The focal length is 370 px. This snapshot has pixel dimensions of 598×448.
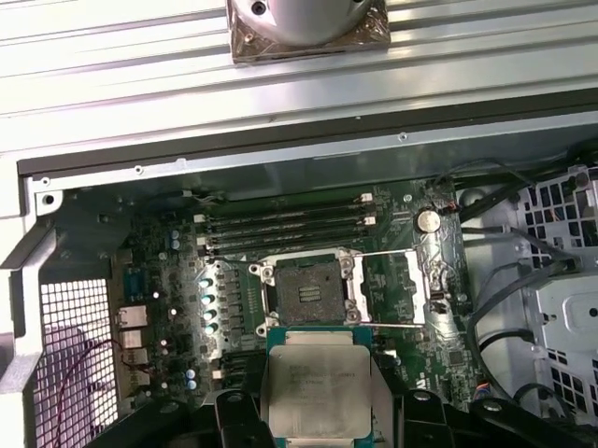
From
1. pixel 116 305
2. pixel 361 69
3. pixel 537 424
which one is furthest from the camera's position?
pixel 361 69

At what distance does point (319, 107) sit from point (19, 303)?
0.962ft

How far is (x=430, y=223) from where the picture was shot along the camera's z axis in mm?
329

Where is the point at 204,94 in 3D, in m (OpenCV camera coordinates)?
(-0.094, -0.136, 0.375)

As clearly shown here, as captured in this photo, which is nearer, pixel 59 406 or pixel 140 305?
pixel 59 406

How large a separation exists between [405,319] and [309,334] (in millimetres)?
195

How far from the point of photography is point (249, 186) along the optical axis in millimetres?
310

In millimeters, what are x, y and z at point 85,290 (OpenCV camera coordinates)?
(-156, 46, 272)

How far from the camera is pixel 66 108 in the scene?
0.375m

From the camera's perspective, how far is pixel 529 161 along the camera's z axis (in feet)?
1.070

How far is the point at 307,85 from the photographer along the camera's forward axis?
1.224 ft

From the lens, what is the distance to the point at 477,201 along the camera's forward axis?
345mm

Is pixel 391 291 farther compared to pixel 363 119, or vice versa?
pixel 391 291

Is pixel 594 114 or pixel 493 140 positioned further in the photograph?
pixel 493 140

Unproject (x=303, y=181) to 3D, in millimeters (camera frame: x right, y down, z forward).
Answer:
(5, -38, 300)

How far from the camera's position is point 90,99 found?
37.5cm

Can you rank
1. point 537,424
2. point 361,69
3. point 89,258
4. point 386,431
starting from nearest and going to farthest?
point 537,424
point 386,431
point 89,258
point 361,69

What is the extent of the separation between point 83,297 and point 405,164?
257 millimetres

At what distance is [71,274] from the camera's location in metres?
0.257

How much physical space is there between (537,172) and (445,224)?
0.313ft

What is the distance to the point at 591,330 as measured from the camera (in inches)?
9.65

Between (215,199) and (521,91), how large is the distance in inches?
12.42

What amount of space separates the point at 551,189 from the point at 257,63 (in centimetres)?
29.2
